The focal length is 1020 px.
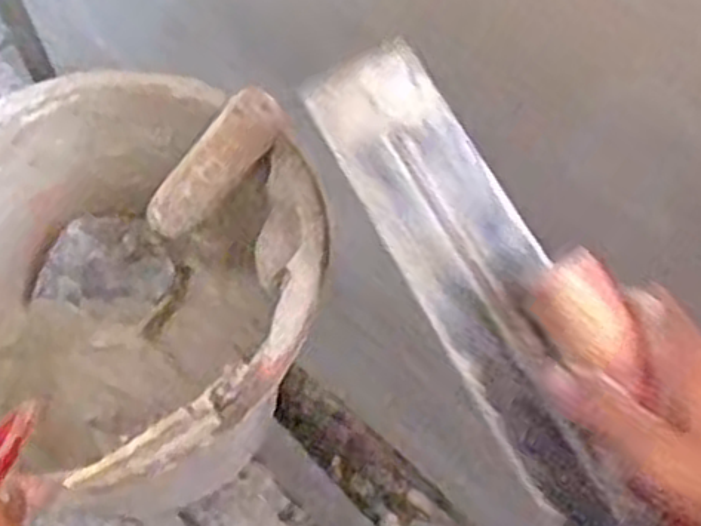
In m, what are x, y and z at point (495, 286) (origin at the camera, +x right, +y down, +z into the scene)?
(0.076, 0.012, 0.531)

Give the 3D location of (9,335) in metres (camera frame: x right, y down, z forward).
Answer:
(-0.247, 0.053, 0.727)

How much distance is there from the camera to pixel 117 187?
0.701 meters

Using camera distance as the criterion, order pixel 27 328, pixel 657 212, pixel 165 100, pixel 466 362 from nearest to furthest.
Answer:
pixel 466 362 → pixel 165 100 → pixel 27 328 → pixel 657 212

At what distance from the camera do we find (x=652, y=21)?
787 mm

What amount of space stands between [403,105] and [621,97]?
0.386 m

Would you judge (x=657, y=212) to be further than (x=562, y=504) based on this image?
Yes

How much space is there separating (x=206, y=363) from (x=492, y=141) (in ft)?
1.418

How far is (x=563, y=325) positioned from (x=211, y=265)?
323 mm

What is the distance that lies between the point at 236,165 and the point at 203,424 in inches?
6.24

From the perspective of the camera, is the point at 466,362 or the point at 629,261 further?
the point at 629,261

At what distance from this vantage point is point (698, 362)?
18.29 inches

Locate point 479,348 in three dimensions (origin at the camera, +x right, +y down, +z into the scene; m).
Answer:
(0.066, 0.044, 0.523)

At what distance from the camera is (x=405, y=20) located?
3.294ft

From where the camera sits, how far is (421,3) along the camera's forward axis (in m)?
0.970

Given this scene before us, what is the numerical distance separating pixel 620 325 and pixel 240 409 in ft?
0.641

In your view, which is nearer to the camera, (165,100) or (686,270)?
(165,100)

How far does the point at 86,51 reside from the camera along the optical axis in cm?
159.6

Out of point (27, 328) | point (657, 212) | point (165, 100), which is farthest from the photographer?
point (657, 212)

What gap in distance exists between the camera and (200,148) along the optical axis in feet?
1.952

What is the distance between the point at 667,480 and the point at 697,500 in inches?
0.56

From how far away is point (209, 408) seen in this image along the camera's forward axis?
1.688 ft

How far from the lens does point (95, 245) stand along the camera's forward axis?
69.8 cm
